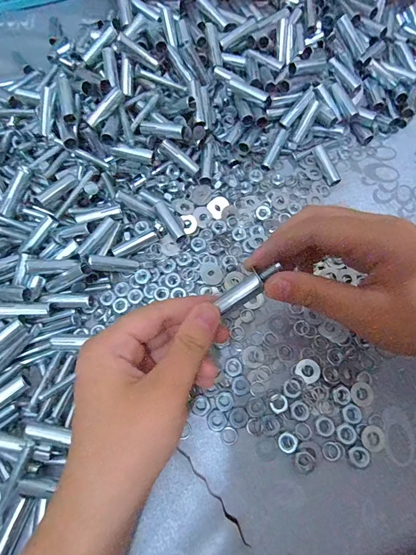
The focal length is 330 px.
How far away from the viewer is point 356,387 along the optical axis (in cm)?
23.3

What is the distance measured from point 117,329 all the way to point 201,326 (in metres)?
0.04

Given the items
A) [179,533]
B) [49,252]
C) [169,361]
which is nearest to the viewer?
[169,361]

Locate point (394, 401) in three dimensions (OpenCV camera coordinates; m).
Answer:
(0.131, 0.087, 0.231)

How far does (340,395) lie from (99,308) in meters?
0.19

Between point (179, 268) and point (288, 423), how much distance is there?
141 millimetres

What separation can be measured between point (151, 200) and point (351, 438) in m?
0.24

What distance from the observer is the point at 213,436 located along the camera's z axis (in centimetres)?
22.5

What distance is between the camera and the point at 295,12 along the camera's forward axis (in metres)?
0.33

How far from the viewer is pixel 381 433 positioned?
0.22m

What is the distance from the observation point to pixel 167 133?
0.29m

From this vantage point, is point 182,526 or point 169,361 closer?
point 169,361

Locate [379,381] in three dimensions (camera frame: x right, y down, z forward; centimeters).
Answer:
(12.3, 7.4, 23.6)

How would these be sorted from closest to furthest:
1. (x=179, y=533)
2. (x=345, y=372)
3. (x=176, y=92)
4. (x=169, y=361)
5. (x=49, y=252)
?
(x=169, y=361), (x=179, y=533), (x=345, y=372), (x=49, y=252), (x=176, y=92)

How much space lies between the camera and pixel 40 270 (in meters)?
0.25

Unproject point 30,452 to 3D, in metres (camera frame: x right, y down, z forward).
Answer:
(-0.113, 0.112, 0.209)

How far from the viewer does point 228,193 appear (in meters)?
0.29

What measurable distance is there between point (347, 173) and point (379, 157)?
0.123 feet

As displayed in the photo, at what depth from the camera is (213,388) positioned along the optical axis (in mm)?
237

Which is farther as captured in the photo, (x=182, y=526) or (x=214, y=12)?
(x=214, y=12)

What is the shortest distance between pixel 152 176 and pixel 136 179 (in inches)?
0.62

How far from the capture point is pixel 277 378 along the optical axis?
239mm
